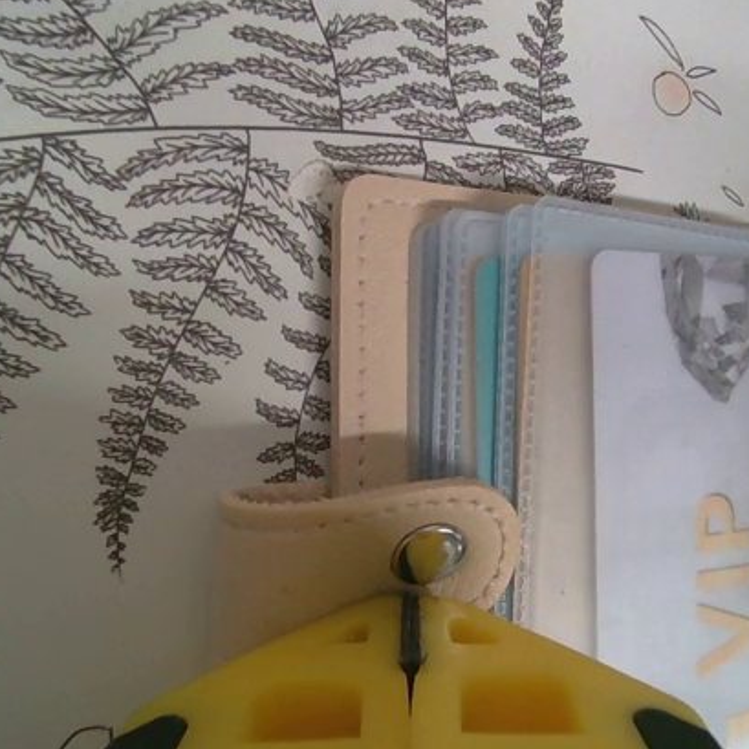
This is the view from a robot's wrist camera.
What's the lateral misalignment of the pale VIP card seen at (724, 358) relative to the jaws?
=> 48 millimeters to the right
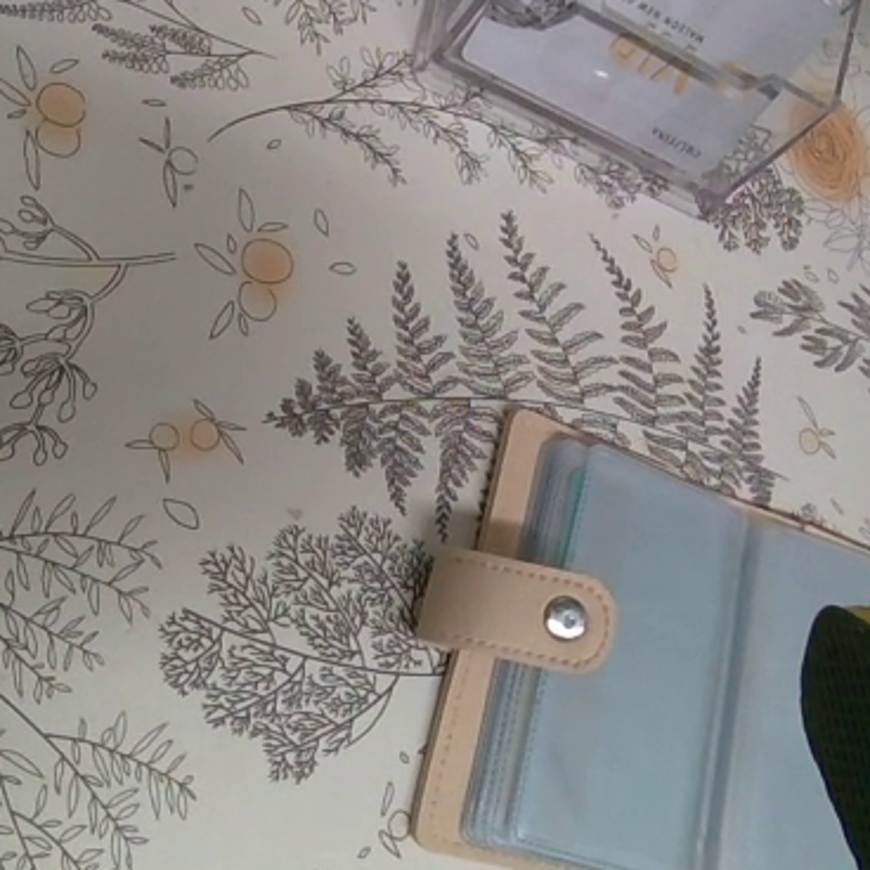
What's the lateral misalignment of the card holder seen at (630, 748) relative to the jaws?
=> 69 millimeters to the right
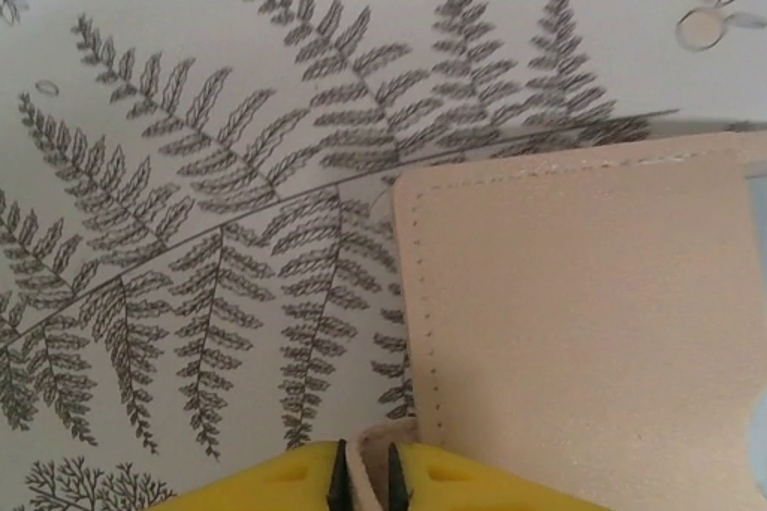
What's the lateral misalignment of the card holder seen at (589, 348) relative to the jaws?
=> 39 millimeters to the right
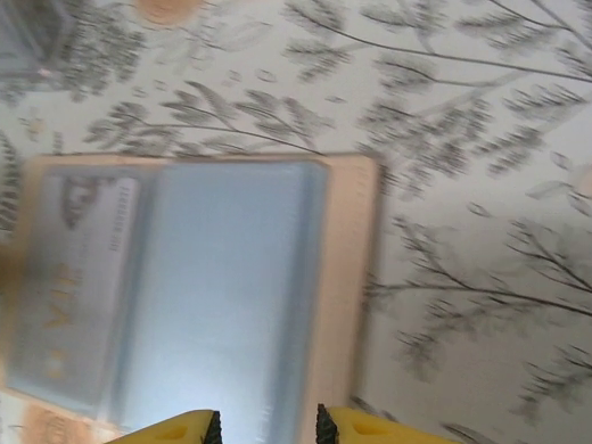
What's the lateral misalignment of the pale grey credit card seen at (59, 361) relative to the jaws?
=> 80 millimeters to the left
